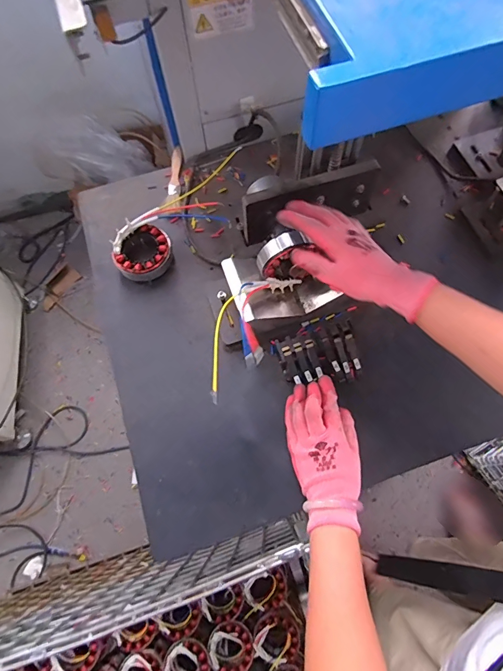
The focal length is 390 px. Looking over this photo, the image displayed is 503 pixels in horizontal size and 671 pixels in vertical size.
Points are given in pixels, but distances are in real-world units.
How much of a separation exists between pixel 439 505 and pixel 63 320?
4.701 feet

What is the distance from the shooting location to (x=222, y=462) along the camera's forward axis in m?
0.514

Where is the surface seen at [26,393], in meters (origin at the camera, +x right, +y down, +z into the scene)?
(-0.769, 0.198, 1.342)

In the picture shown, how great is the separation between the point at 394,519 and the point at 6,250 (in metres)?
1.696

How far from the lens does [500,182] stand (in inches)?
23.03

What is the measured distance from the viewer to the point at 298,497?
48.9 cm

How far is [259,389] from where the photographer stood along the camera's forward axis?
1.819ft

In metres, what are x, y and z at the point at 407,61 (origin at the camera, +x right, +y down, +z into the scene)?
(0.101, -0.178, 0.254)

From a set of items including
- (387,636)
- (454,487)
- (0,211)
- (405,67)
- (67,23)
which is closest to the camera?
(405,67)

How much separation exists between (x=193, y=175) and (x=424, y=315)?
474 millimetres

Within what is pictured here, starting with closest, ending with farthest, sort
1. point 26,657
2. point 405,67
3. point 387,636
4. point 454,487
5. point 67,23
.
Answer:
point 405,67 → point 67,23 → point 26,657 → point 387,636 → point 454,487

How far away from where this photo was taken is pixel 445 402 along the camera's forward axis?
55.1cm

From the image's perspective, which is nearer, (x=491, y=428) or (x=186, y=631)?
(x=491, y=428)

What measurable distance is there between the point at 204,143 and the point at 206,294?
0.918 feet

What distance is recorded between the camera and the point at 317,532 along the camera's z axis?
424 mm

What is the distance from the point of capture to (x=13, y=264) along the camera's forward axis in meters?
1.515

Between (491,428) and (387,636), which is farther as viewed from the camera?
(387,636)

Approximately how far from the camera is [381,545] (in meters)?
1.174

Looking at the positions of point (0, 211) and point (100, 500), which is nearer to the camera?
point (100, 500)

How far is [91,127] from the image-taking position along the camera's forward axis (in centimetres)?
120.2

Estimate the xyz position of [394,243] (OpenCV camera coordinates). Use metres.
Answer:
(0.233, -0.149, 0.639)

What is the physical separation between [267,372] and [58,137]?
1.092m

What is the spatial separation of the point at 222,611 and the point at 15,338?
1.081 metres
